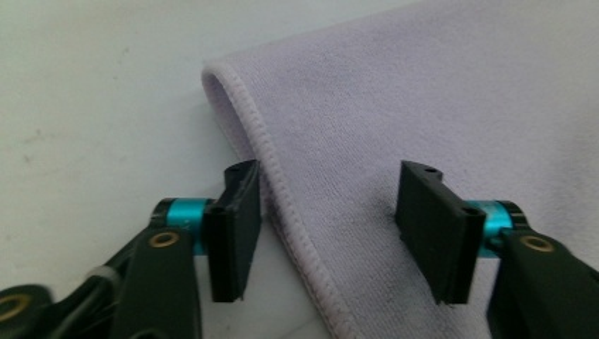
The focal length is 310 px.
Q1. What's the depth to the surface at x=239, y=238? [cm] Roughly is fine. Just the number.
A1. 7

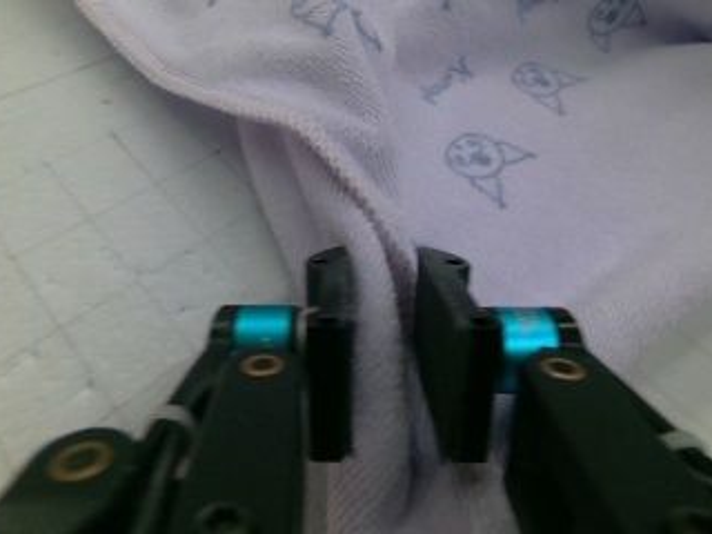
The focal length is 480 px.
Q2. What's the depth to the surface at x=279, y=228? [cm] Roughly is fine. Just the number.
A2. 11

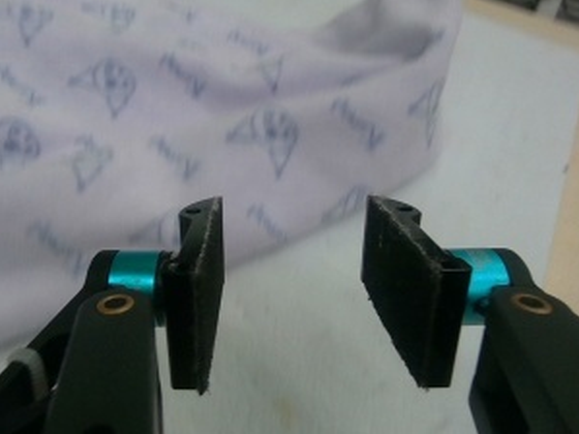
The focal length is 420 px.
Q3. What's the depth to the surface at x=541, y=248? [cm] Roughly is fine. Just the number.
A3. 20

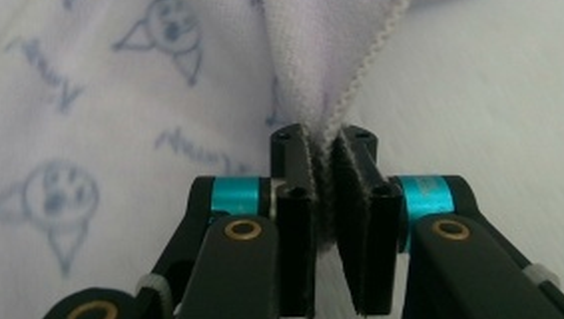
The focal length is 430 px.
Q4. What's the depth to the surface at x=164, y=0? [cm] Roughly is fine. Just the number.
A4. 14

